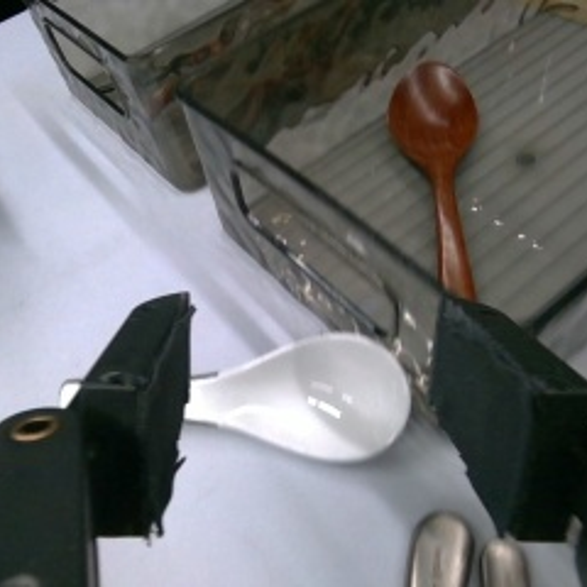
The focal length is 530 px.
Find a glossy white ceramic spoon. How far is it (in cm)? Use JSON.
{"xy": [299, 397], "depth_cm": 19.0}
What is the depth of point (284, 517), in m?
0.175
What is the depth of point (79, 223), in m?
0.278
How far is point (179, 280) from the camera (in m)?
0.243
